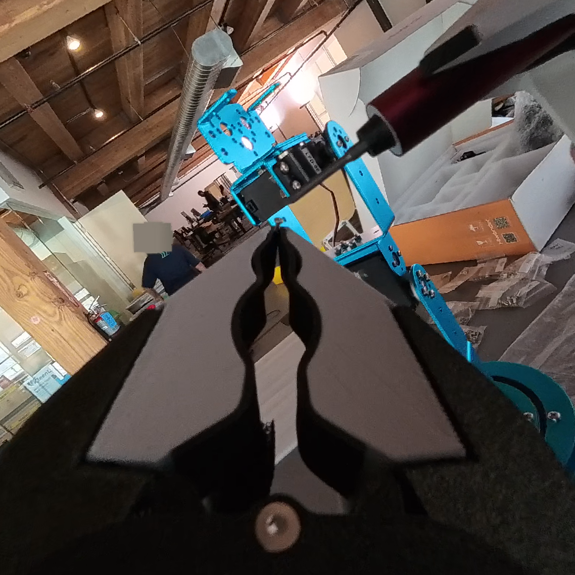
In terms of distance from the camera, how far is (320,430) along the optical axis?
72mm

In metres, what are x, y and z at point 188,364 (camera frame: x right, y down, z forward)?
(-0.020, 0.015, 0.081)

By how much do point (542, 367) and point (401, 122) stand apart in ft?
1.141

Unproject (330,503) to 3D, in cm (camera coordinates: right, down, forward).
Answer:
(4.2, 21.0, 40.1)

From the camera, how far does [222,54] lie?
4275 millimetres

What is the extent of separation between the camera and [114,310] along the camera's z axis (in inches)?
174.35

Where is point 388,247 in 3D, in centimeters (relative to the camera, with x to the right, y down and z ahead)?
(5.6, -2.2, 21.8)

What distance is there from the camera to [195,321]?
3.57 inches

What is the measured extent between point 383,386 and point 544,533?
3.0 centimetres

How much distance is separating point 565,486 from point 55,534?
74 millimetres

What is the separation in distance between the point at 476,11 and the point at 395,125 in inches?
1.36

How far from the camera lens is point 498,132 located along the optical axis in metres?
0.763

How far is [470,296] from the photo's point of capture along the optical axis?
52.8 centimetres

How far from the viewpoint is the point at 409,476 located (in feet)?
0.207

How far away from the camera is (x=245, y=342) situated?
0.299 feet

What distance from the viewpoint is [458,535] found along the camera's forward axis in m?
0.053

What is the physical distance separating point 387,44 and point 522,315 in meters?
0.409
